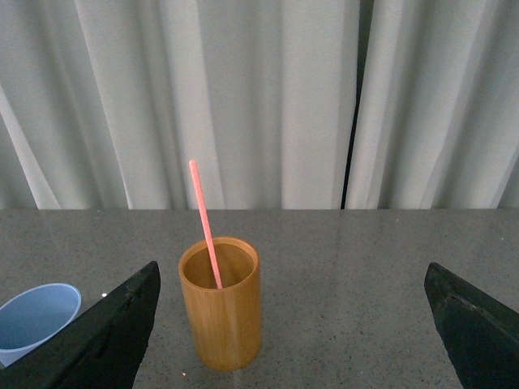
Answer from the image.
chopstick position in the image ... (x=204, y=221)
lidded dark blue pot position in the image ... No lidded dark blue pot in this image
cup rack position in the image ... Cup rack not visible
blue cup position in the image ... (x=35, y=320)
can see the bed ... No
